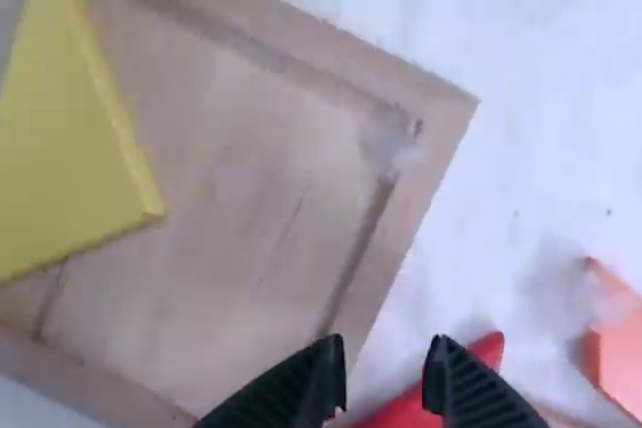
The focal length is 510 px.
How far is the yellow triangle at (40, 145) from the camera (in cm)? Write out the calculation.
Actual size ~ 5.2 cm
Edge pixels: (8, 58), (81, 251)
Apparent size = sqrt((81 - 8)**2 + (251 - 58)**2) = 206 px
Depth = focal length * actual size / apparent size = 510 * 5.2 / 206 = 12.9 cm
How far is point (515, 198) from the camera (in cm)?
13.6
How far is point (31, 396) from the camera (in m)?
0.16
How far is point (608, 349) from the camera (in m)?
0.14
